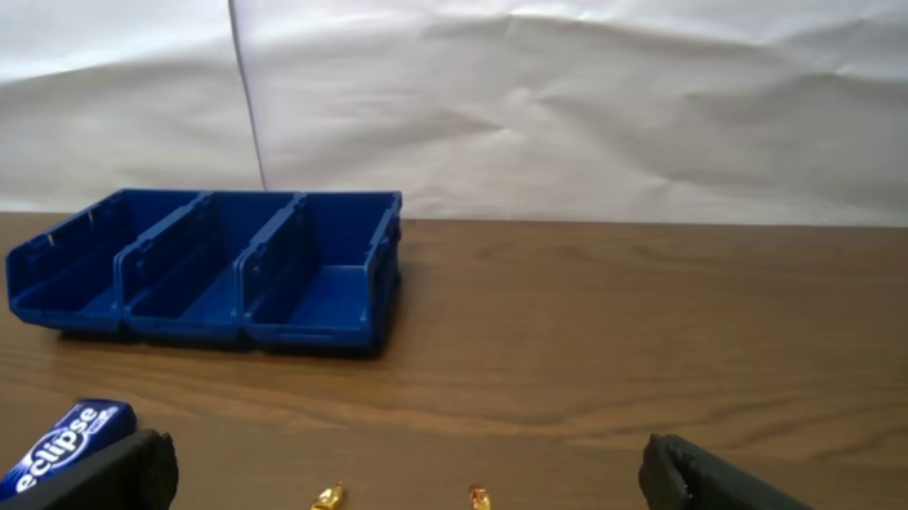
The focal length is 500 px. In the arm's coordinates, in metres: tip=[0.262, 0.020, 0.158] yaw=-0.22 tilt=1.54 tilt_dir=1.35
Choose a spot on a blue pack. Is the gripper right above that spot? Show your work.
Blue pack: at (57, 446)
Spot straight below the gripper: below the image
Offset right in the image: about -0.214 m
Offset up in the image: about 0.125 m
Image right, in the arm's axes = (cos(yaw), sin(yaw)) = (cos(-0.22), sin(-0.22)) = (0.976, -0.218)
Image up, in the arm's axes = (-sin(yaw), cos(yaw)) = (0.218, 0.976)
Move = offset right * image right + offset up * image up = -0.214 * (0.976, -0.218) + 0.125 * (0.218, 0.976) = (-0.182, 0.169) m
Goal = tip + move = (0.262, 0.020) + (-0.182, 0.169) = (0.080, 0.189) m
Length of the move = sqrt((-0.182)^2 + 0.169^2) = 0.248 m
Lined up (within 0.02 m)? 0.248 >= 0.02, so no
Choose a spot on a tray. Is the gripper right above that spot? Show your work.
Tray: at (209, 269)
Spot straight below the gripper: below the image
Offset right in the image: about -0.213 m
Offset up in the image: about 0.354 m
Image right, in the arm's axes = (cos(yaw), sin(yaw)) = (cos(-0.22), sin(-0.22)) = (0.976, -0.218)
Image up, in the arm's axes = (-sin(yaw), cos(yaw)) = (0.218, 0.976)
Move = offset right * image right + offset up * image up = -0.213 * (0.976, -0.218) + 0.354 * (0.218, 0.976) = (-0.131, 0.392) m
Goal = tip + move = (0.262, 0.020) + (-0.131, 0.392) = (0.131, 0.412) m
Length of the move = sqrt((-0.131)^2 + 0.392^2) = 0.413 m
Lined up (within 0.02 m)? 0.413 >= 0.02, so no
